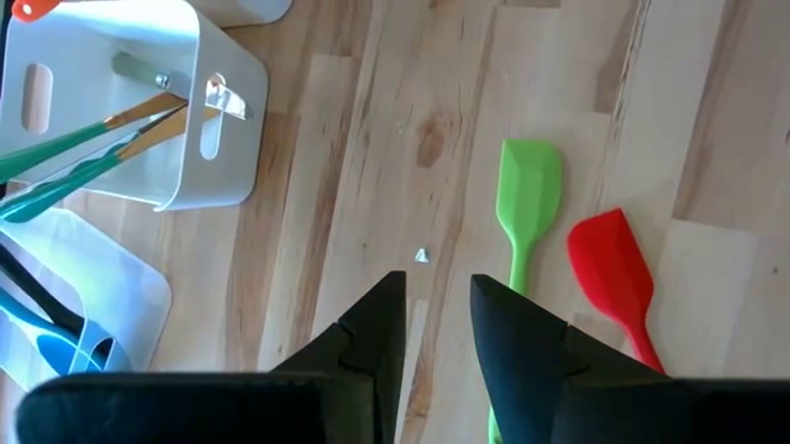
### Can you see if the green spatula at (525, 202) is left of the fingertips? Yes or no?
No

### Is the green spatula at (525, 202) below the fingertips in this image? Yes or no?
No

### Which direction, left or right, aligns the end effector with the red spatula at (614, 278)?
Right

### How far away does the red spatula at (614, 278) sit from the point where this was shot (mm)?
241 mm

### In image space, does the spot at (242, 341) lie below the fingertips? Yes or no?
Yes

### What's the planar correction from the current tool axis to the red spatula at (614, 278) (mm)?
Right: 121 mm, then down: 57 mm

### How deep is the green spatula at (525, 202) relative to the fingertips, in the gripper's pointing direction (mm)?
151 mm

